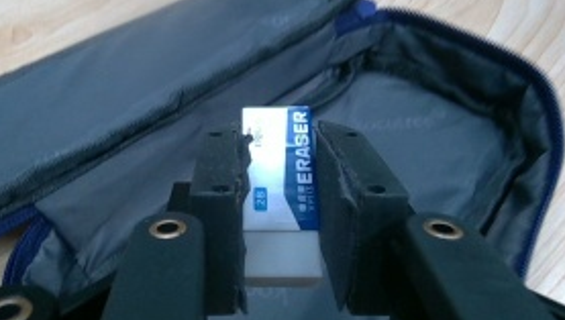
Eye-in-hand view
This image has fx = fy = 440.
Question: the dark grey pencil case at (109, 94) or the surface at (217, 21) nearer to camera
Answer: The dark grey pencil case at (109, 94) is closer.

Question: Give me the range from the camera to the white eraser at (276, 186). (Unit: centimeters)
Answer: Its depth is about 10.4 cm.

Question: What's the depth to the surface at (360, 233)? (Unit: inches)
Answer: Close to 3.1 in.

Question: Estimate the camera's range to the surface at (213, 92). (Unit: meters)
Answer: Estimated at 0.173 m.

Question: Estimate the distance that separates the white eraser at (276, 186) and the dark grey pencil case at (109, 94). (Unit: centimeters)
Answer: approx 10.0 cm

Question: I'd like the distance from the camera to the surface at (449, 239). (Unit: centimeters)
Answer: Roughly 7.2 cm.

